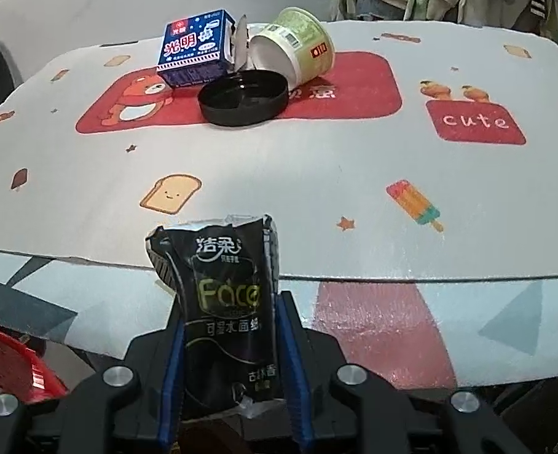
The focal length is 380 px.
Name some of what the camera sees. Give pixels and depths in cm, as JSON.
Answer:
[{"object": "cartoon-print cloth-covered table", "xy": [294, 187], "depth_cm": 28.3}, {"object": "black tissue pack", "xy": [227, 310], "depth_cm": 11.1}]

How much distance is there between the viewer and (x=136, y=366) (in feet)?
0.273

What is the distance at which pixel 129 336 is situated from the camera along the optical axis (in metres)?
0.215

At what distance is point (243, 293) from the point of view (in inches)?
4.50

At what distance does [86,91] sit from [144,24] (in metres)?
0.824

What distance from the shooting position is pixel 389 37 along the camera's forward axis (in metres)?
0.491

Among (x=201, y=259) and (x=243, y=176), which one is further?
(x=243, y=176)

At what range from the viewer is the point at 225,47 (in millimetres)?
388

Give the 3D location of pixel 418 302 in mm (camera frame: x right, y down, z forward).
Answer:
(82, 44, 207)

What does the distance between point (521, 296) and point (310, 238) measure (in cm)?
14.5

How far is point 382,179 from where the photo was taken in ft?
0.912

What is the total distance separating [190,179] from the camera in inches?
11.96

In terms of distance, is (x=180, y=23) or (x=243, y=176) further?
(x=180, y=23)

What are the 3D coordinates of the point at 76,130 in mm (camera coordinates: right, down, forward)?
(-241, -115, 397)

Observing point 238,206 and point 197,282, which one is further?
point 238,206

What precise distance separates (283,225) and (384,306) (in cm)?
8.9

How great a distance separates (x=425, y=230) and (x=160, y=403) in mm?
211

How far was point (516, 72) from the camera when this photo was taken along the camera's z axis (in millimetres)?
394
